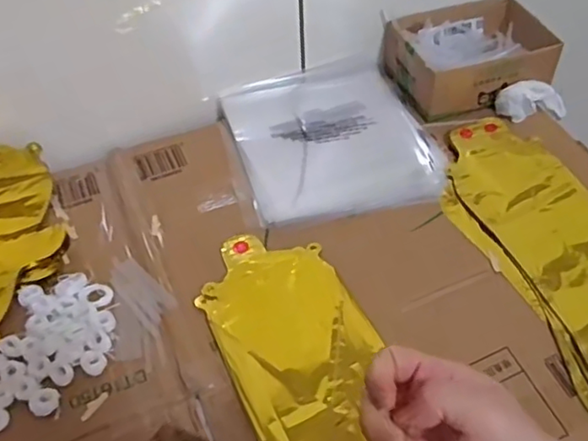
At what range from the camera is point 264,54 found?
0.75m

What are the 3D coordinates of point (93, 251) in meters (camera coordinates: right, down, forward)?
(-0.199, 0.032, 0.628)

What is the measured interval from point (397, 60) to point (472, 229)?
0.852 feet

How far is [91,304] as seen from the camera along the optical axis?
58.0cm

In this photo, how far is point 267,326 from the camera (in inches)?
21.73

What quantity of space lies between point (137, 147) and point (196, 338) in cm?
27.3

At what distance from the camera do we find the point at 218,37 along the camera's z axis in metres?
0.71

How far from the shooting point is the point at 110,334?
0.56 metres

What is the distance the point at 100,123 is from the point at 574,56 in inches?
47.38

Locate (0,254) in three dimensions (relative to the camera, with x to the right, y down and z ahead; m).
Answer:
(-0.281, 0.033, 0.615)

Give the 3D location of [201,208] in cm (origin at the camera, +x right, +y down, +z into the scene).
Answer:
(-9.7, -1.2, 65.9)

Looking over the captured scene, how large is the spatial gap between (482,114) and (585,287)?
0.27 m

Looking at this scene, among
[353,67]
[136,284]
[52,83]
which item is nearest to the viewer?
[136,284]

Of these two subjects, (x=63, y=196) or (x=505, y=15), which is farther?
(x=505, y=15)

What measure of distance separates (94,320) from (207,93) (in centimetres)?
30.7

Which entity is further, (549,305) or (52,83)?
(52,83)

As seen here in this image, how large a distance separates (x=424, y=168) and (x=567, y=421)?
310mm

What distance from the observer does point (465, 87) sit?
728 millimetres

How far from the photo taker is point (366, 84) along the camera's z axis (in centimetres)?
76.1

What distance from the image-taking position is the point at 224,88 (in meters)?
0.75

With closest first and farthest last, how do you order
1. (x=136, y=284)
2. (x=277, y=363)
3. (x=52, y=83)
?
1. (x=277, y=363)
2. (x=136, y=284)
3. (x=52, y=83)

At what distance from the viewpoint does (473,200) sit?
25.70 inches

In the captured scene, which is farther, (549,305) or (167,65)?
(167,65)
